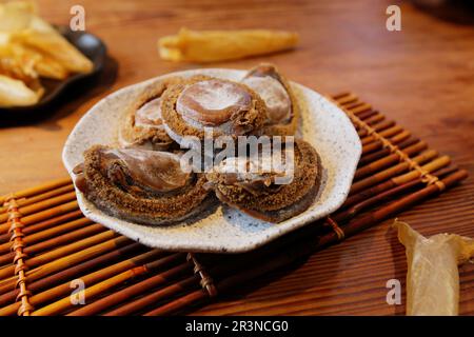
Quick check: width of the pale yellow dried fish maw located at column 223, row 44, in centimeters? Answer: around 2.8 centimeters
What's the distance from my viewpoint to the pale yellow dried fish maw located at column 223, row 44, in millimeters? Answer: around 700 millimeters
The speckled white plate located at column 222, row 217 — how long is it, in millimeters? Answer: around 186 millimeters
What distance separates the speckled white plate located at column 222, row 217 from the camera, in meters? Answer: around 0.446 meters
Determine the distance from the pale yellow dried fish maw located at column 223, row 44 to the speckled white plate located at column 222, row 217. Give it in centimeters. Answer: around 29.7 centimeters
